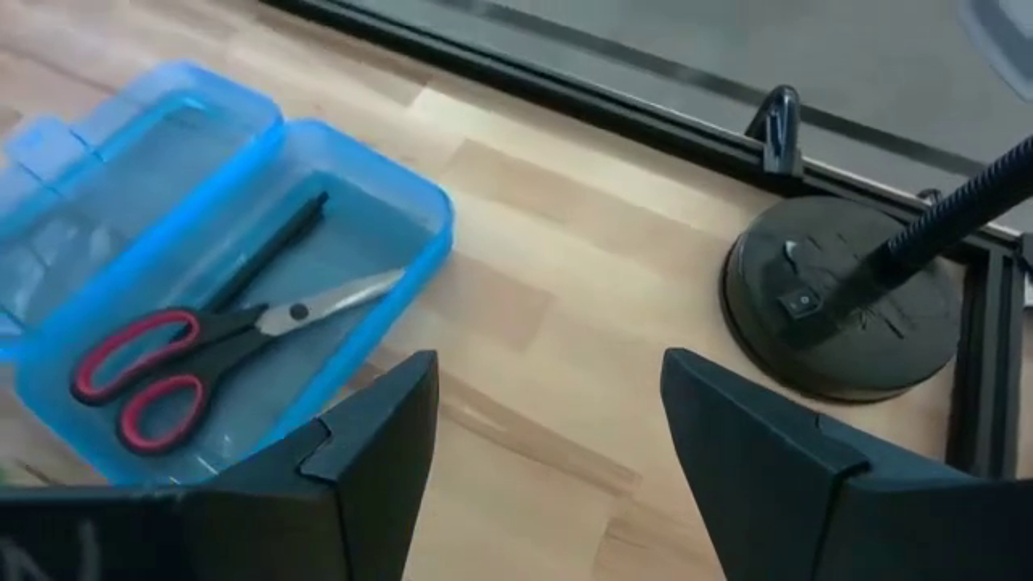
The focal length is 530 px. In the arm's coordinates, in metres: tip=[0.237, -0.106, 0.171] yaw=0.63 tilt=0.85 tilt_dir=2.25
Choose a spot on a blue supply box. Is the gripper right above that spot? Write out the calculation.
Blue supply box: at (152, 191)
Where the gripper would land: (552, 493)
Error right in the picture ≈ -0.270 m
Error up in the picture ≈ 0.193 m
Picture right, in the arm's axes = (cos(yaw), sin(yaw)) = (cos(0.63), sin(0.63)) = (0.808, 0.589)
Picture up, in the arm's axes = (-sin(yaw), cos(yaw)) = (-0.589, 0.808)
Move = error right × picture right + error up × picture up = -0.270 × (0.808, 0.589) + 0.193 × (-0.589, 0.808) = (-0.332, -0.003) m
New position = tip + move = (0.237, -0.106) + (-0.332, -0.003) = (-0.095, -0.109) m
Distance to move = √((-0.332)² + (-0.003)²) = 0.332 m
Lined up (within 0.02 m)? 0.332 ≥ 0.02, so no
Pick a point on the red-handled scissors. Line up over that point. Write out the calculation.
Red-handled scissors: at (188, 365)
Where the gripper would land: (552, 493)
Error right in the picture ≈ -0.195 m
Error up in the picture ≈ 0.060 m
Picture right, in the arm's axes = (cos(yaw), sin(yaw)) = (cos(0.63), sin(0.63)) = (0.808, 0.589)
Picture up, in the arm's axes = (-sin(yaw), cos(yaw)) = (-0.589, 0.808)
Move = error right × picture right + error up × picture up = -0.195 × (0.808, 0.589) + 0.060 × (-0.589, 0.808) = (-0.193, -0.066) m
New position = tip + move = (0.237, -0.106) + (-0.193, -0.066) = (0.044, -0.172) m
Distance to move = √((-0.193)² + (-0.066)²) = 0.204 m
Lined up already (within 0.02 m)? 0.204 ≥ 0.02, so no
